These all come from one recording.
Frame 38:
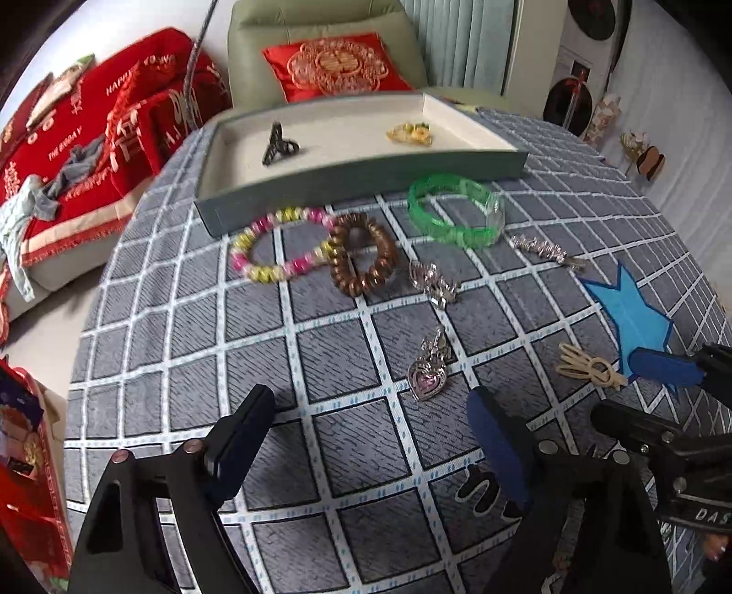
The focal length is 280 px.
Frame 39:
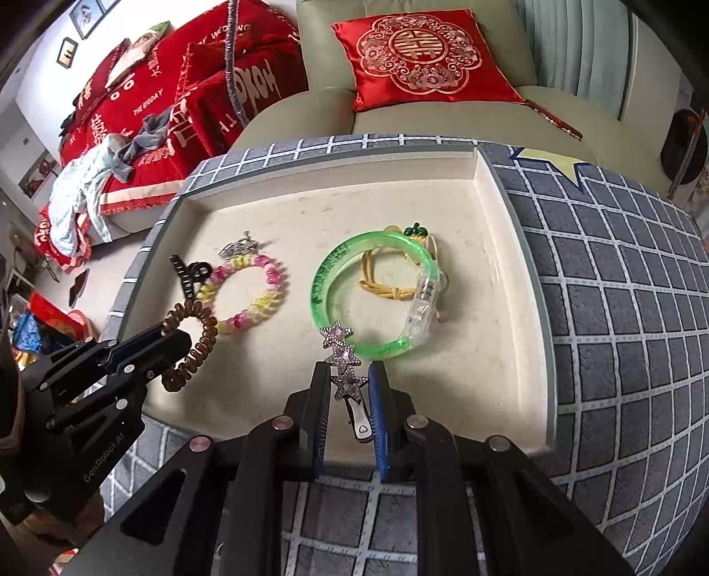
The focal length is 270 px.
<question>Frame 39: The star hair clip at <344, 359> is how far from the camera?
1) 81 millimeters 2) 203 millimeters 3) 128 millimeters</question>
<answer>3) 128 millimeters</answer>
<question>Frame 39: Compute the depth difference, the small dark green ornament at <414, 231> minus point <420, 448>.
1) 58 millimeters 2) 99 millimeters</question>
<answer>2) 99 millimeters</answer>
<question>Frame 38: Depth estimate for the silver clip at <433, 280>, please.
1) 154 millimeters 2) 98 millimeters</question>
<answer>1) 154 millimeters</answer>
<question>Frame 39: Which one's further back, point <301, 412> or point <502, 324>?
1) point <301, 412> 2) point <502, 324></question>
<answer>2) point <502, 324></answer>
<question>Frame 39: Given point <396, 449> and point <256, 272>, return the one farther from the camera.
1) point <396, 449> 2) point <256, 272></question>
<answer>2) point <256, 272></answer>
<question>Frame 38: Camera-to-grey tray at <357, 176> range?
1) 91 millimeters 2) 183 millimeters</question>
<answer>2) 183 millimeters</answer>
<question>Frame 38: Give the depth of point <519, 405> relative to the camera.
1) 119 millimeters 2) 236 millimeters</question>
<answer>1) 119 millimeters</answer>
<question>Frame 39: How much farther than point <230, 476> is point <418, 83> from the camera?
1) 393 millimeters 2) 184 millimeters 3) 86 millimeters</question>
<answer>1) 393 millimeters</answer>
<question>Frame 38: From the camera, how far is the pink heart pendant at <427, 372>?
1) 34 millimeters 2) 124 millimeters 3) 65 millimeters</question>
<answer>2) 124 millimeters</answer>
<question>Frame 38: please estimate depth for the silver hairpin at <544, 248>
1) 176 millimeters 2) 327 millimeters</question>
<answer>1) 176 millimeters</answer>
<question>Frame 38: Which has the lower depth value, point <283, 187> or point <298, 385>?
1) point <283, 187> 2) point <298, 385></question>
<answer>2) point <298, 385></answer>
